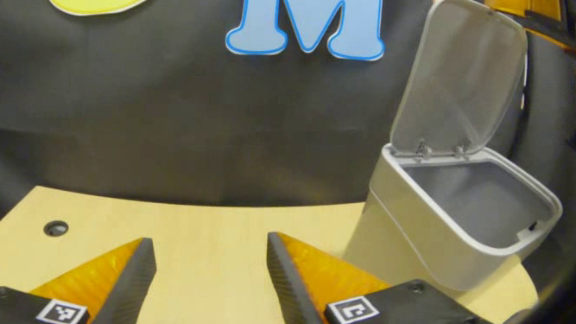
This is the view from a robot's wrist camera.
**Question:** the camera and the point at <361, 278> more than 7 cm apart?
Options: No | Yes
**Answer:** Yes

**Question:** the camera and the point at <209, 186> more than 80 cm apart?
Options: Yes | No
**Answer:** No

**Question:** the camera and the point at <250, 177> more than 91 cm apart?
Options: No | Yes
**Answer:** No

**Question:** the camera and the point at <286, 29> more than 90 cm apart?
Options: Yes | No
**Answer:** No

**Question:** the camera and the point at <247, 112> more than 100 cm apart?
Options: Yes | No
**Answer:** No

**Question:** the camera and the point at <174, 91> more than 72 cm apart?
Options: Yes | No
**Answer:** No

